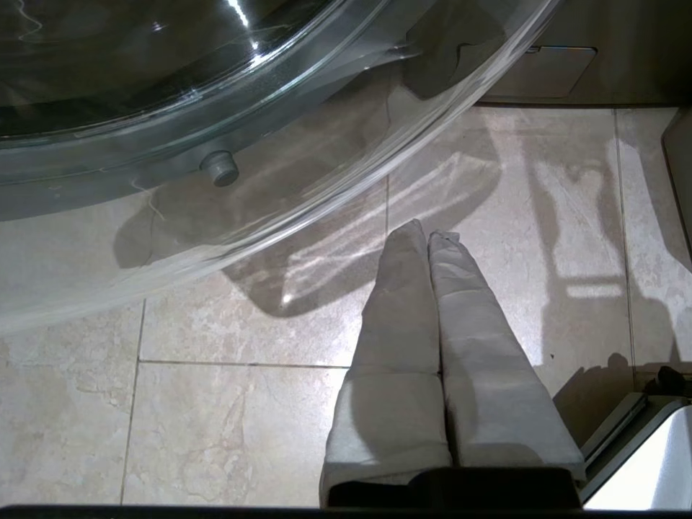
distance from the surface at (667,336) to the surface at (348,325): 43.0 centimetres
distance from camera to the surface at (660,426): 34.5 centimetres
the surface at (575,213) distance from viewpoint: 63.9 centimetres
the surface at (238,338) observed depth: 64.4 centimetres
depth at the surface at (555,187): 65.0 centimetres
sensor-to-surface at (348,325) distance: 63.8 centimetres
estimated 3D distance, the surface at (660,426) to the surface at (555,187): 38.8 centimetres
